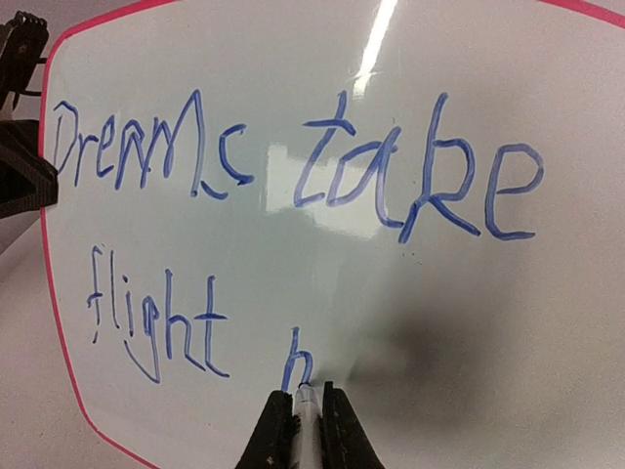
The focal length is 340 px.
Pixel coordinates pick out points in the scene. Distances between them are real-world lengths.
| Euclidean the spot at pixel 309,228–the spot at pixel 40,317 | 41.5 centimeters. |
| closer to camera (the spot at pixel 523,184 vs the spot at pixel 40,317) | The spot at pixel 523,184. |
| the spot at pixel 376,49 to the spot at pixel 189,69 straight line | 7.6 centimeters. |
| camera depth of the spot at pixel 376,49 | 10.1 centimeters. |
